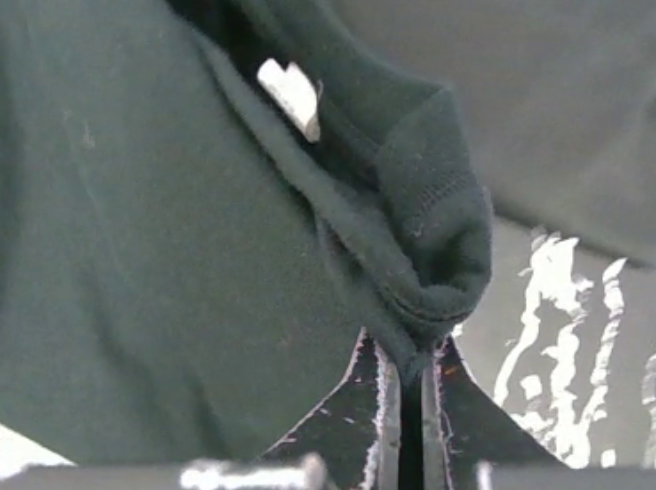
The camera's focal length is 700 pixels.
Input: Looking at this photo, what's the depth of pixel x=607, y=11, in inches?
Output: About 13in.
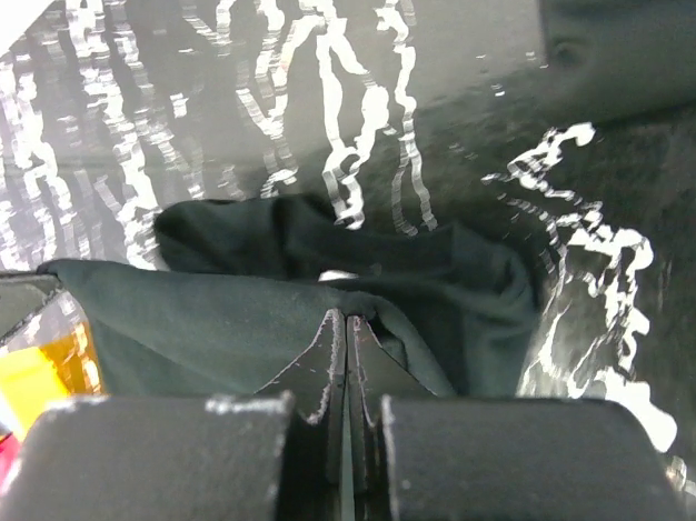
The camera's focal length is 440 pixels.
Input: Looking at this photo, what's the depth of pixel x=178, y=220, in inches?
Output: About 12in.
